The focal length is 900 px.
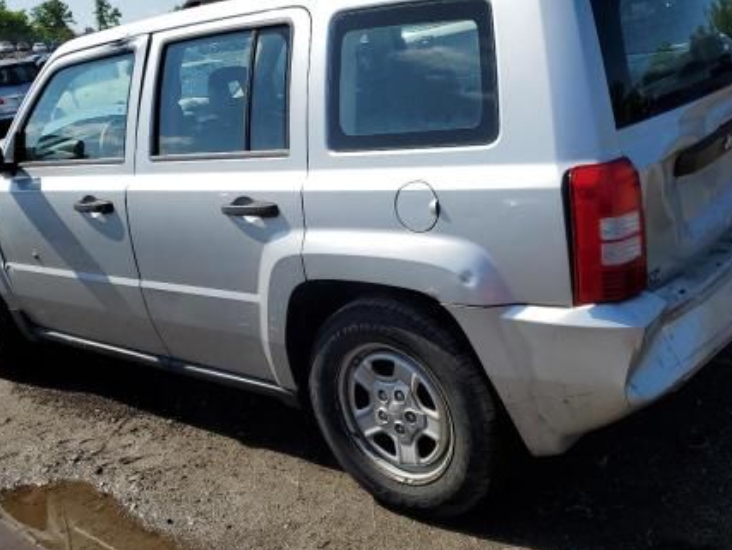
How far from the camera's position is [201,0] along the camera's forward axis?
159 inches

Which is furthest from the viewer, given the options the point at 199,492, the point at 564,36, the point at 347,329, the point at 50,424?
the point at 50,424

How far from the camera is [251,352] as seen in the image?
3.74m

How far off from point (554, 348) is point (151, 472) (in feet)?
7.04

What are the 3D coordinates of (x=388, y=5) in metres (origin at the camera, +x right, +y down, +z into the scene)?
(0.08, -0.93, 3.09)

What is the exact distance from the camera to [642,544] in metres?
3.13

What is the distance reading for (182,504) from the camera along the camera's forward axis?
381cm

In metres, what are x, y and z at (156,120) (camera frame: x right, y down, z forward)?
(-0.91, -0.67, 3.90)

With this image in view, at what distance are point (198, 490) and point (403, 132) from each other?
72.9 inches

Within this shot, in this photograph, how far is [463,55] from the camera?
293 centimetres

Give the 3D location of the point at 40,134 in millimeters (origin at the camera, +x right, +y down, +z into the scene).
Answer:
(-1667, -720, 4564)

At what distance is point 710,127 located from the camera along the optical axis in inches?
123

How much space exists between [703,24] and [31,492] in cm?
345

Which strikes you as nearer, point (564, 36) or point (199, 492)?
point (564, 36)

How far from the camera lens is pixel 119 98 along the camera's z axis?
4.09 metres

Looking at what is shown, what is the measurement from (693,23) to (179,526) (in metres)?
2.76

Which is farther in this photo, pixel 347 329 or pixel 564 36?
pixel 347 329

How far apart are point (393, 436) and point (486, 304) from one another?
0.77 meters

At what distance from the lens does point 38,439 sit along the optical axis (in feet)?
15.1

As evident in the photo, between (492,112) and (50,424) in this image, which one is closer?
(492,112)

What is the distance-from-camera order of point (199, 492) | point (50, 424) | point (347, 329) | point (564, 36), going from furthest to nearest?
point (50, 424) > point (199, 492) > point (347, 329) > point (564, 36)

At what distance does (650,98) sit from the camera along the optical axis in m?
2.91

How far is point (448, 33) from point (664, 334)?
1.19 metres
